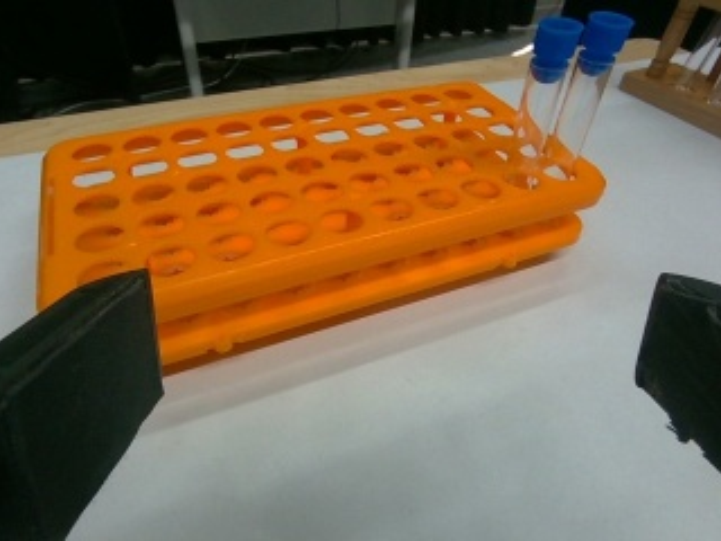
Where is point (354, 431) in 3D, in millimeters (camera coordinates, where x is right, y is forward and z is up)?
(-2, 183, -60)

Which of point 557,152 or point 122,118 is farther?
point 122,118

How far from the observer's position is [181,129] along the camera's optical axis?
0.811 ft

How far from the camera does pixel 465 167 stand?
24.0 centimetres

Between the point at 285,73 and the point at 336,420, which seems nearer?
the point at 336,420

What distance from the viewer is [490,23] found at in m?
2.408

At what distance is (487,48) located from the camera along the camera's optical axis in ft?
7.618

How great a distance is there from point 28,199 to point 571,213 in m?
0.295

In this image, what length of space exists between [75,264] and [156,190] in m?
0.053

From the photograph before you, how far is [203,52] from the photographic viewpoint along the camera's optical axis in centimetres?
194.7

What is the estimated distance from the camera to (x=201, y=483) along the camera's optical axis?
16.6 cm

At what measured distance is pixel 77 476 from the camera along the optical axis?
0.212ft

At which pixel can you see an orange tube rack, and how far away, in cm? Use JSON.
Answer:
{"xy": [303, 213], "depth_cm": 20.1}

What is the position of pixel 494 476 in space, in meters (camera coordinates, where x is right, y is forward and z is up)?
(0.047, 0.173, -0.073)

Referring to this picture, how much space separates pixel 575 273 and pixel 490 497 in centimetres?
13.3

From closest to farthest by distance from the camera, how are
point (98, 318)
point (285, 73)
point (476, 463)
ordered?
point (98, 318) < point (476, 463) < point (285, 73)

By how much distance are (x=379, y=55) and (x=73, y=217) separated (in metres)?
2.176

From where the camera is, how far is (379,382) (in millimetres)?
200
